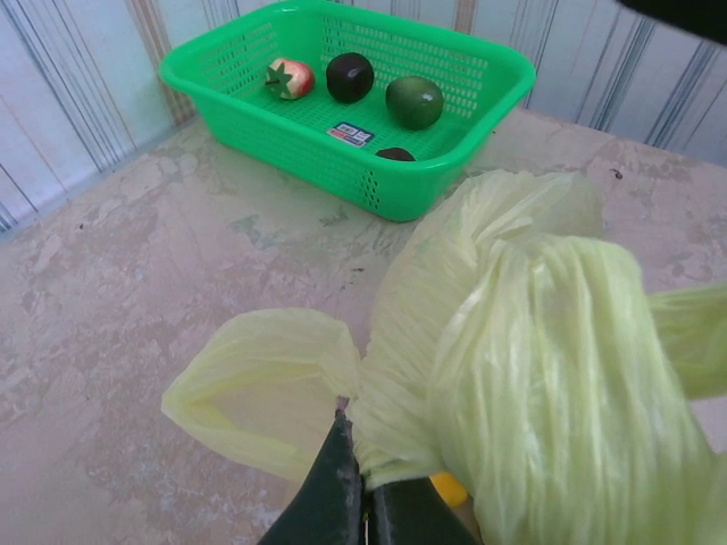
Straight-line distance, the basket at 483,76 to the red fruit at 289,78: 24.5 cm.
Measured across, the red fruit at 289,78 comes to 6.3 cm.
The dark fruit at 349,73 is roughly 6.1 cm across.
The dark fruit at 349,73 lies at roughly 56.2 cm from the camera.
